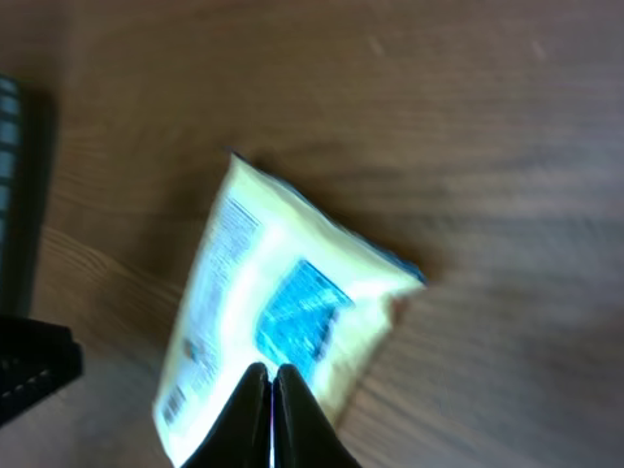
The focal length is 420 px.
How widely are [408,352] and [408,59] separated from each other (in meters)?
0.14

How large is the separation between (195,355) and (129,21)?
0.28 meters

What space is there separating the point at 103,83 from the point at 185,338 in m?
0.25

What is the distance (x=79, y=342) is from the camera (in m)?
0.38

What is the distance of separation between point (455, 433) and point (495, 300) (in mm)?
61

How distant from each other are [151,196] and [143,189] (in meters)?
0.01

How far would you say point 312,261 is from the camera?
18.9cm

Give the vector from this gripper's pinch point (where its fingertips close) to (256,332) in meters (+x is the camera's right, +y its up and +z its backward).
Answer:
(-0.018, -0.015, -0.118)

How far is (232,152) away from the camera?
0.27 meters

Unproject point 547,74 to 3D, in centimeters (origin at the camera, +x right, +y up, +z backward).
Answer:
(8.9, 6.1, -16.9)

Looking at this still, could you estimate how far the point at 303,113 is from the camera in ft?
0.77

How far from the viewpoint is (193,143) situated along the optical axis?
0.29m

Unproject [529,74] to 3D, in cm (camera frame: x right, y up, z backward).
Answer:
(8.4, 6.2, -17.2)

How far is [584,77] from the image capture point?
16.3cm

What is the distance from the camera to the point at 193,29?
287mm

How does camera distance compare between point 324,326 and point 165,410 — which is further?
point 165,410

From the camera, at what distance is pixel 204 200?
0.28 m

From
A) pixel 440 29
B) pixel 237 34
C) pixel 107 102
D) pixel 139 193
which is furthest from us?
pixel 107 102

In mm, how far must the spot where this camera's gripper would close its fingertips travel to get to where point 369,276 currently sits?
97

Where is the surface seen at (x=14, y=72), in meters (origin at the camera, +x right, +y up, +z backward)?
(-0.366, 0.200, -0.481)

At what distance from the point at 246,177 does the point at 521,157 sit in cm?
12.6

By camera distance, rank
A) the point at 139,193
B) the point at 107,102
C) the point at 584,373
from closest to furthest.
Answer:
the point at 584,373 → the point at 139,193 → the point at 107,102

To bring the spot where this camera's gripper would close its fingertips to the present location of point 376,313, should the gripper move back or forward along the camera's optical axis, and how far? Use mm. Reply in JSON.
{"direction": "forward", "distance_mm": 103}

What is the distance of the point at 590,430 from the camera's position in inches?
6.40

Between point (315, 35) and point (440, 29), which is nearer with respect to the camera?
point (440, 29)

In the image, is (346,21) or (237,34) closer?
(346,21)

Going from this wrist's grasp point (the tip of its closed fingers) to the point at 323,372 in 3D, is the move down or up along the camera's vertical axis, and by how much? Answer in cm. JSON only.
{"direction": "down", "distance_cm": 3.1}
